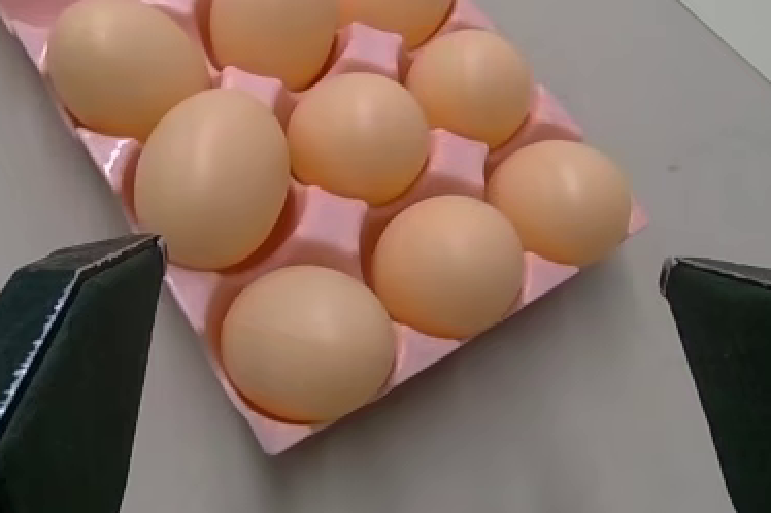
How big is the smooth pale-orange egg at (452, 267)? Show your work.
Physical size ≈ 3.9 cm
Edge pixels: (372, 267), (522, 267)
Apparent size = 522 - 372 = 150 px
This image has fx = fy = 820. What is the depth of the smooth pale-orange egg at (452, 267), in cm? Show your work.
Distance = focal length * physical size / apparent size = 820 * 3.9 / 150 = 21.3 cm
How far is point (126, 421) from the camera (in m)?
0.087
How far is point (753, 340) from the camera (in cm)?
8.3
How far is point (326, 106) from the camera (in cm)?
23.0
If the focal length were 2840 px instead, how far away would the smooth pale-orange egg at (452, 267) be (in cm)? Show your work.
Distance = focal length * physical size / apparent size = 2840 * 3.9 / 150 = 73.8 cm
